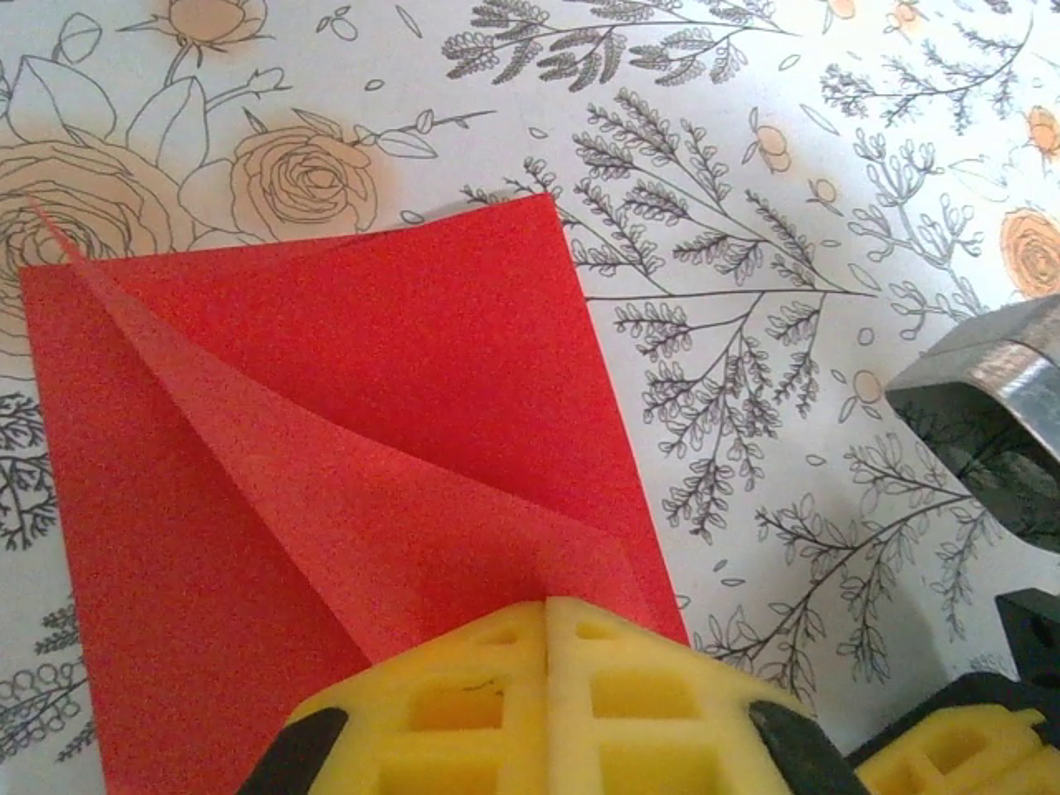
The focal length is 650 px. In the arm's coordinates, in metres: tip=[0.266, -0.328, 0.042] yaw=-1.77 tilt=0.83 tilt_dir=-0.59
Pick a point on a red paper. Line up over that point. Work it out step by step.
Red paper: pixel (333, 451)
Spot straight below the gripper: (495, 628)
Offset right in the image ~ -0.030 m
Offset up in the image ~ 0.030 m
Image right, in the arm's axes = (cos(yaw), sin(yaw)) = (cos(-1.77), sin(-1.77)) = (-0.198, -0.980)
Image up, in the arm's axes = (-sin(yaw), cos(yaw)) = (0.980, -0.198)
Move = offset right * image right + offset up * image up = -0.030 * (-0.198, -0.980) + 0.030 * (0.980, -0.198) = (0.035, 0.023) m
Goal = tip + move = (0.266, -0.328) + (0.035, 0.023) = (0.301, -0.305) m
Distance to move = sqrt(0.035**2 + 0.023**2) = 0.042 m
Lined up already (within 0.02 m)? 0.042 >= 0.02, so no
